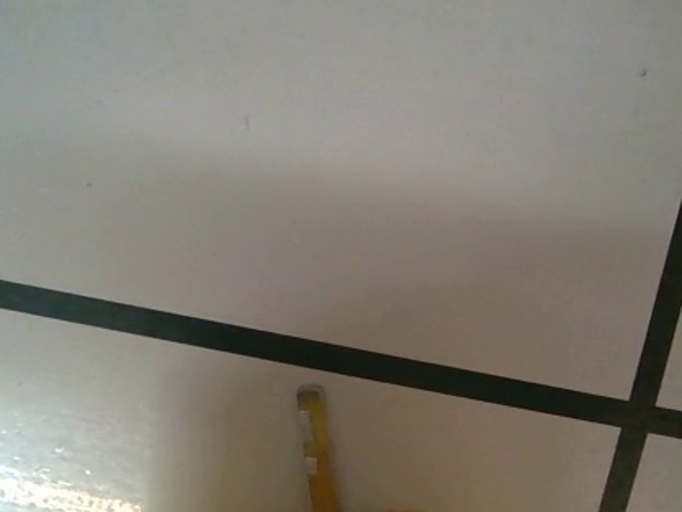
Query: The small brass-toned key at <316, 476> is how far from the camera in cm? Return JSON.
Result: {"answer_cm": 9.0}
Query: Checking: how far is the point at <633, 148> from my camera right now in cm? Return JSON.
Result: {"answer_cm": 9.0}
Query: Guess how far the point at <502, 378> is from the lens. Give it in cm. Return JSON.
Result: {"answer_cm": 9.1}
Query: What's the camera depth reading for the point at <206, 54> in cm? Return JSON.
Result: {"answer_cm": 8.7}
Query: I want to know how far the point at <288, 411> is from the camera. Give it in cm. Return JSON.
Result: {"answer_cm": 9.0}
Query: If I drew a straight line from the small brass-toned key at <316, 476> to the point at <502, 378>, how long would it be in cm? Return JSON.
Result: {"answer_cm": 3.0}
Query: What's the camera's distance to the point at <583, 76> in cm? Return JSON.
Result: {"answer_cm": 8.9}
